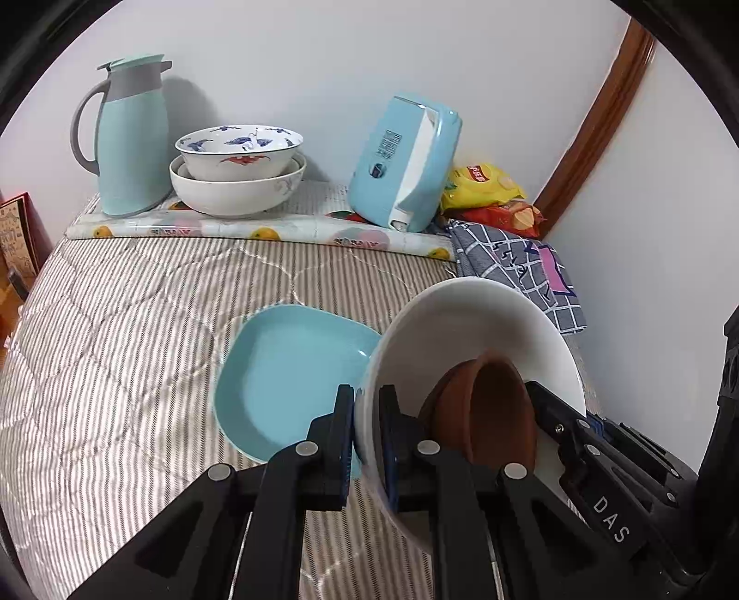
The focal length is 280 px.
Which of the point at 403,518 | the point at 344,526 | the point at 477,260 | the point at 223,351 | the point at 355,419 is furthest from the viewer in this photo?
the point at 477,260

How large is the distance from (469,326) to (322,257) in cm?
25.0

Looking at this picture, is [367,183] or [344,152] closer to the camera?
[367,183]

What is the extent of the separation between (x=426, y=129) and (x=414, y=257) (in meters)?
0.187

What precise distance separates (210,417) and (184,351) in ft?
0.234

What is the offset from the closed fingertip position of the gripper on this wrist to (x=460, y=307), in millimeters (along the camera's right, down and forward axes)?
(47, -41, 3)

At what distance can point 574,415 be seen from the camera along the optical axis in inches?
4.07

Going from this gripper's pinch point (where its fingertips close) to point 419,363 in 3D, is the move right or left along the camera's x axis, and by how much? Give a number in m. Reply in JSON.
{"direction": "right", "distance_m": 0.027}

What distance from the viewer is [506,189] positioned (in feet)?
1.416

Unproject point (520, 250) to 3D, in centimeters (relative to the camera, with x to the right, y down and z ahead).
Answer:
(25.5, -11.4, 40.6)

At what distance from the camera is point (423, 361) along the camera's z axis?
0.136 metres

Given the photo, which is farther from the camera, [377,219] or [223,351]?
[377,219]

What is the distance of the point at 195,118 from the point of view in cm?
31.4

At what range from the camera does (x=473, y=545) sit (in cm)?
4.2

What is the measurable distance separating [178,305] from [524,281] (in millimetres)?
478

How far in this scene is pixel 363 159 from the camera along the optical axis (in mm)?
373

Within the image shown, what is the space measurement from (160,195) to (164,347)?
26.3 centimetres

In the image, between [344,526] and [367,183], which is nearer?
[344,526]

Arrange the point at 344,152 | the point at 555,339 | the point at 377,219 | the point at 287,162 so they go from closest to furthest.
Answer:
the point at 555,339
the point at 287,162
the point at 377,219
the point at 344,152

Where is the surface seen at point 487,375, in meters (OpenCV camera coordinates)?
(0.058, 0.026, 0.124)

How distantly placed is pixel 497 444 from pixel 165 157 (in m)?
0.491

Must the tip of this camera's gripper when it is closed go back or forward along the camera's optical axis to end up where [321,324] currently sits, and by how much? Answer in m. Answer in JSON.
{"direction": "forward", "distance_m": 0.126}

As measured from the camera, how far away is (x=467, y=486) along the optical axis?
60 millimetres

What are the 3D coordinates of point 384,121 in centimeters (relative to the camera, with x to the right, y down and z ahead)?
(2.7, -28.1, 32.8)

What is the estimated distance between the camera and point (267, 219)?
0.344 m

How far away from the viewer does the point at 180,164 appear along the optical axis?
28.7 centimetres

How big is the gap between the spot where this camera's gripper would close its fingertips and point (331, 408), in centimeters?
10.8
